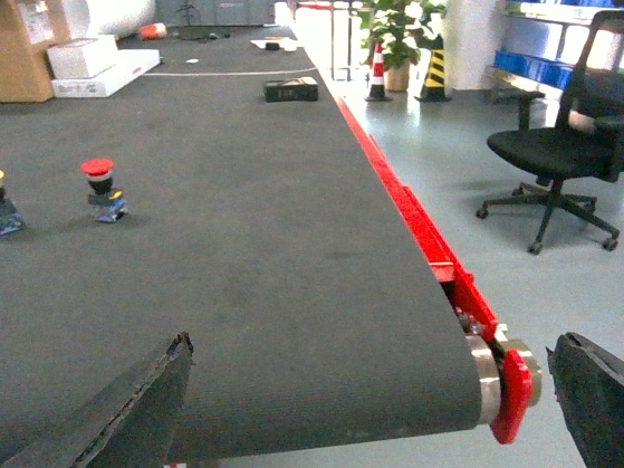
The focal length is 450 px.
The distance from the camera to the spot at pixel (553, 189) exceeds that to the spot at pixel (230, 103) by 93.5 cm.
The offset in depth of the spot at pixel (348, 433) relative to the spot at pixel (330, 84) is -97.6 cm.
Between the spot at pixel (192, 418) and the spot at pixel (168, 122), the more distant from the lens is the spot at pixel (168, 122).
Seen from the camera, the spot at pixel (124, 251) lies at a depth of 55.8 cm.
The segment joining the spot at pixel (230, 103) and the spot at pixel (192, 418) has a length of 97.1 cm.
